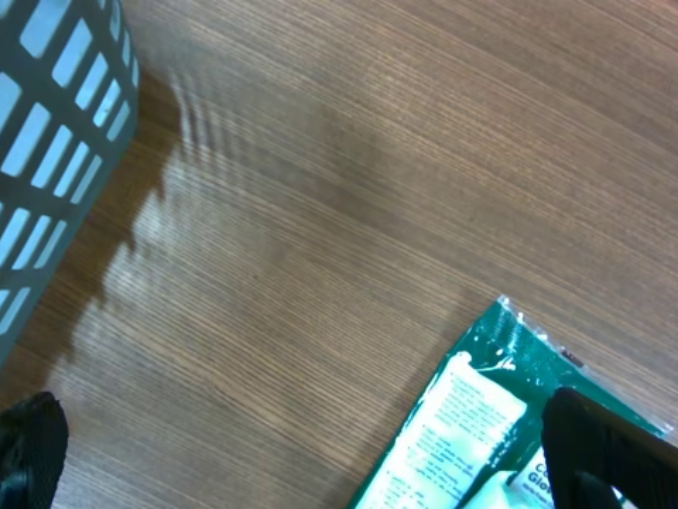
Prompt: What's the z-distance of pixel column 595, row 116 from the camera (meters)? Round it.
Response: 0.32 meters

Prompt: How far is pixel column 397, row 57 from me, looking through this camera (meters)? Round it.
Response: 0.31 meters

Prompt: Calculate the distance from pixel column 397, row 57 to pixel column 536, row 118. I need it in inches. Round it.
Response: 4 inches

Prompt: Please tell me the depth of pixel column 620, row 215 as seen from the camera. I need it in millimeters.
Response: 316 millimeters

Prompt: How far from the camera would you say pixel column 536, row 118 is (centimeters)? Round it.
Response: 31 centimeters

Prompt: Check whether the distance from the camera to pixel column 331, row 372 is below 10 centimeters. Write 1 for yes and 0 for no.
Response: 0

